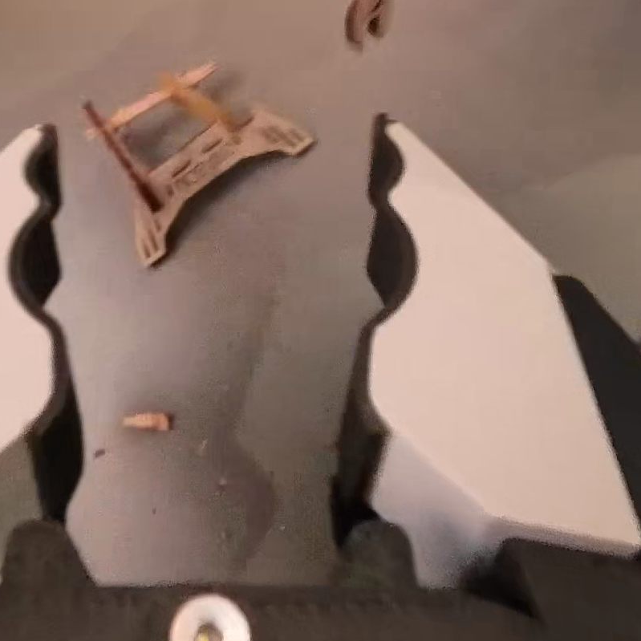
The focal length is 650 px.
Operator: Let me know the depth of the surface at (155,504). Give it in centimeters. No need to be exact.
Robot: 17 centimeters
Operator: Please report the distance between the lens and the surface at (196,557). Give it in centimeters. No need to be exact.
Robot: 17 centimeters
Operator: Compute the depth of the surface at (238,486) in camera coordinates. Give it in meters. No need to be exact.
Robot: 0.17 meters
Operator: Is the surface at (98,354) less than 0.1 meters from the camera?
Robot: no
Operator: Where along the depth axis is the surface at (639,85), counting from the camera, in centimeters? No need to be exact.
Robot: 18 centimeters
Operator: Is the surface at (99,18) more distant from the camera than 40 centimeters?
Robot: no
